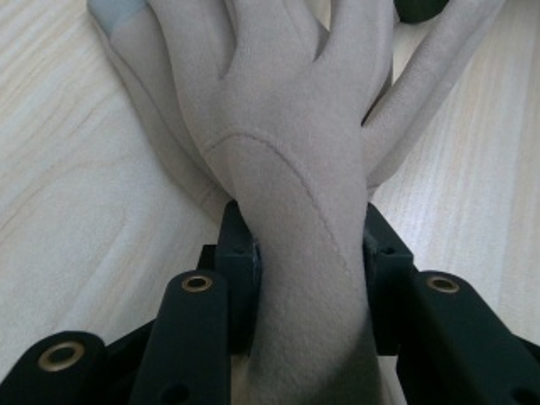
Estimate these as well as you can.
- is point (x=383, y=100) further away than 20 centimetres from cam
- no
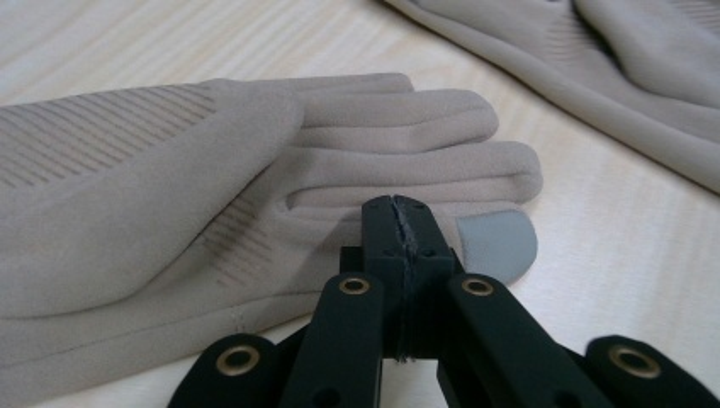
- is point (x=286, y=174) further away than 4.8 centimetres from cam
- yes
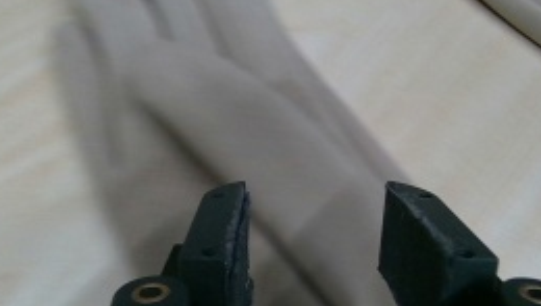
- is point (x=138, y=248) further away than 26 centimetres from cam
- no
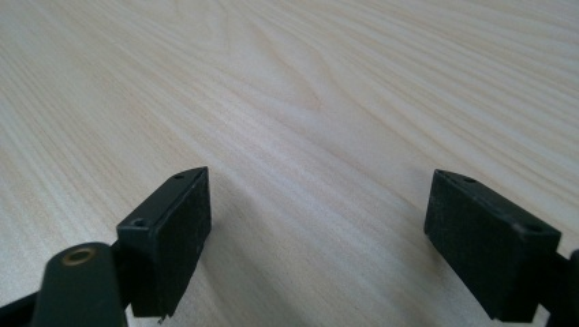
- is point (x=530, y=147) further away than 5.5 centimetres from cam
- yes
